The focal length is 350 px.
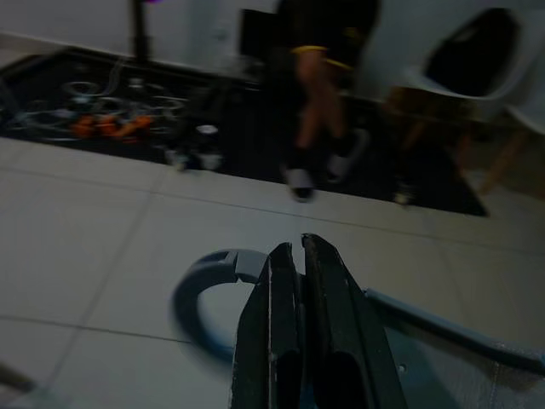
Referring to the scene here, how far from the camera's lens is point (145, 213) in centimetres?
113.6

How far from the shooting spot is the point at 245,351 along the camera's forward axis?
69mm

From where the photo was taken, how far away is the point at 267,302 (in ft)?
0.246

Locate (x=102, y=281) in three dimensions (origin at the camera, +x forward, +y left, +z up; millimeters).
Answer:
(940, 463, -220)

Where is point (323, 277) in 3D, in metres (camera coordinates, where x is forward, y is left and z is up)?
(0.081, -0.012, -0.018)

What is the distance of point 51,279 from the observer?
920 millimetres

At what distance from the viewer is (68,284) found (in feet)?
3.019

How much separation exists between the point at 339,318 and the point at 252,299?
2.0 centimetres

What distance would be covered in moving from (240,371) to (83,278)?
102.5cm

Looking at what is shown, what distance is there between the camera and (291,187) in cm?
135.4

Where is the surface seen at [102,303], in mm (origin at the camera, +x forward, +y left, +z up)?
(899, 443, -268)

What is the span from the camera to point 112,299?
91.0cm

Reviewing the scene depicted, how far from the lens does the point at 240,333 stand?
0.238 ft

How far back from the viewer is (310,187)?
1348 millimetres

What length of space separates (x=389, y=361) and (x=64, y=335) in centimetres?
98.0
